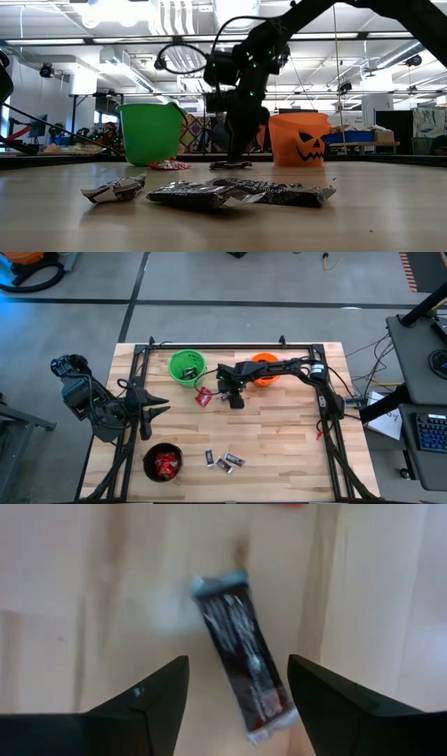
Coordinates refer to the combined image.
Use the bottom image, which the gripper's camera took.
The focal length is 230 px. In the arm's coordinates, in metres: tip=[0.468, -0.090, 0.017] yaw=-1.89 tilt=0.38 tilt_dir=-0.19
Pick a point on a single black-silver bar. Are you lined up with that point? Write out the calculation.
Single black-silver bar: pixel (243, 666)
Spot straight below the gripper: (244, 666)
Offset right in the picture ≈ -0.001 m
Offset up in the picture ≈ 0.000 m
Picture right, in the arm's axes = (cos(yaw), sin(yaw)) = (cos(-1.89), sin(-1.89)) = (-0.314, -0.949)
Picture up, in the arm's axes = (-sin(yaw), cos(yaw)) = (0.949, -0.314)
Move = offset right × picture right + offset up × picture up = -0.001 × (-0.314, -0.949) + 0.000 × (0.949, -0.314) = (0.000, 0.001) m
Target = tip + move = (0.468, -0.090) + (0.000, 0.001) = (0.468, -0.089) m
Distance to move = √(0.000² + 0.001²) = 0.001 m
Lined up (within 0.02 m)? 0.001 < 0.02, so yes
